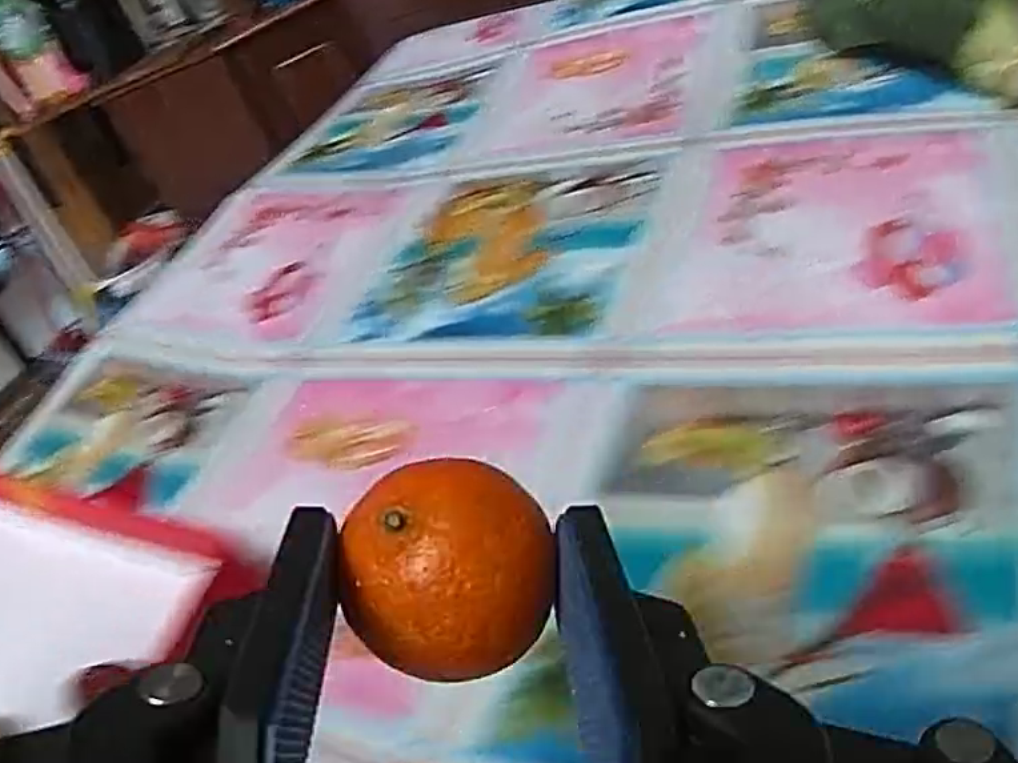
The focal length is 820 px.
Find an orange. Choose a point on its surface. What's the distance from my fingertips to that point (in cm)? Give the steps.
Where the fingertips would meet: pixel (447, 553), depth ≈ 12.9 cm
Orange: pixel (445, 551), depth ≈ 10.7 cm
Ahead = object depth − fingertip depth = 10.7 − 12.9 = -2.2 cm
Right of the fingertips ≈ 0.0 cm
Down from the fingertips ≈ -0.6 cm
Straight-line distance = √(ahead² + right² + down²) = √((-2.2)² + 0.0² + (-0.6)²) = 2.3 cm
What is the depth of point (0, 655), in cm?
25.6
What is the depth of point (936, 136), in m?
0.291
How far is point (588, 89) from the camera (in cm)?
45.5
